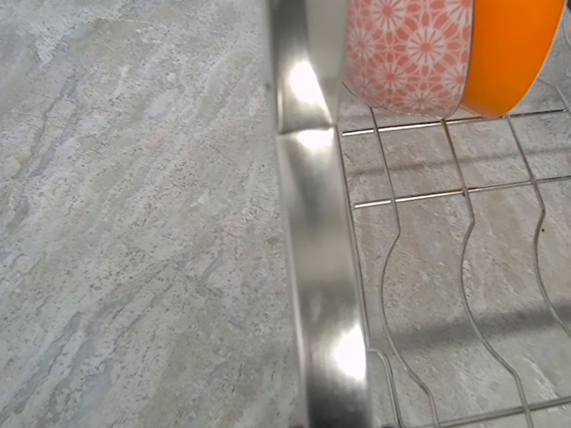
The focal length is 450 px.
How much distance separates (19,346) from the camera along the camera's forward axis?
23.0 centimetres

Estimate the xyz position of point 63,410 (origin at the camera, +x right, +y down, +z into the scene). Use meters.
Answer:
(-0.093, 0.078, 0.217)

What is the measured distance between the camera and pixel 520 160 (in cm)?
25.8

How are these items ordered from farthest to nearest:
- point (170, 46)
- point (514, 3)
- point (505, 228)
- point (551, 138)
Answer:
point (170, 46), point (551, 138), point (505, 228), point (514, 3)

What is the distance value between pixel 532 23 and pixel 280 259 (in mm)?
154

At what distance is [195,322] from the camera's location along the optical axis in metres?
0.229

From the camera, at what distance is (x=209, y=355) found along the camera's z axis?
0.730ft

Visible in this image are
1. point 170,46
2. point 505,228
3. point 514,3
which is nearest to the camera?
point 514,3

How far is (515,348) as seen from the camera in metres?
0.213

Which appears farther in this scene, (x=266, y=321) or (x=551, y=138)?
(x=551, y=138)

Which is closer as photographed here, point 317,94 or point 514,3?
point 317,94

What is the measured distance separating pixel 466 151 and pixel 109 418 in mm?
224

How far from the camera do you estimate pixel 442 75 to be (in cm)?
15.7

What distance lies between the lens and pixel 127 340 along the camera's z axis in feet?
0.748

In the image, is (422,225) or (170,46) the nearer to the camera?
(422,225)

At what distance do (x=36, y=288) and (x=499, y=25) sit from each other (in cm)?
23.4

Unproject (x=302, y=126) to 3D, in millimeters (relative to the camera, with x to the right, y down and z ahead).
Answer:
(4, -15, 81)

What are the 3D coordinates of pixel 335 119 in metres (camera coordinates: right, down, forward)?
(0.010, -0.016, 0.082)

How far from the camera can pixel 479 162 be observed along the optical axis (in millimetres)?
259

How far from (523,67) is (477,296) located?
11.6 centimetres

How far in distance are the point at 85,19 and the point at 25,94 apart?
6.4 cm

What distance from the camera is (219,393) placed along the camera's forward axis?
0.706ft

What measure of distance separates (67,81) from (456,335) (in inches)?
10.47
